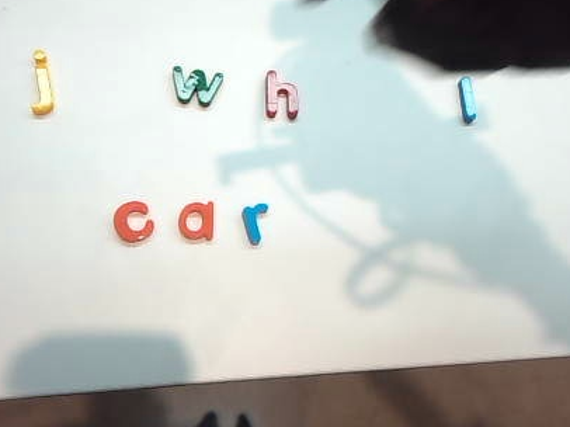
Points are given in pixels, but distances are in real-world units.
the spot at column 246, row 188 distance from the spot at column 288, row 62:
9.7 cm
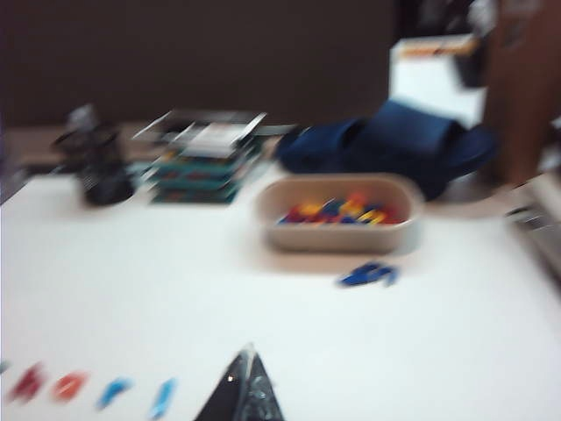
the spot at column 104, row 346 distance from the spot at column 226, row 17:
51.0 cm
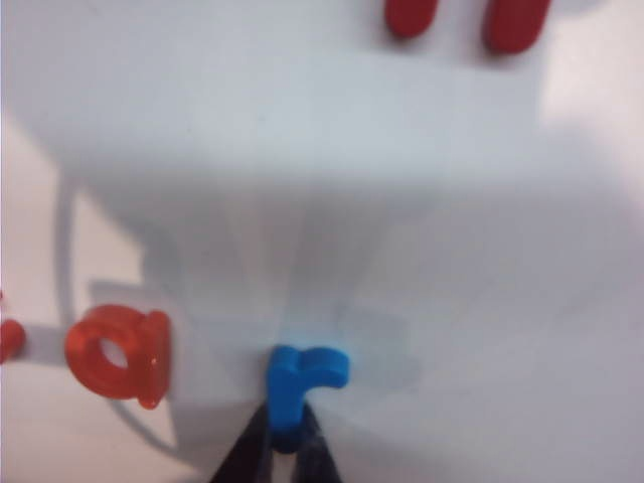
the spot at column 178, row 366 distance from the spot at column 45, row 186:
4.5 cm
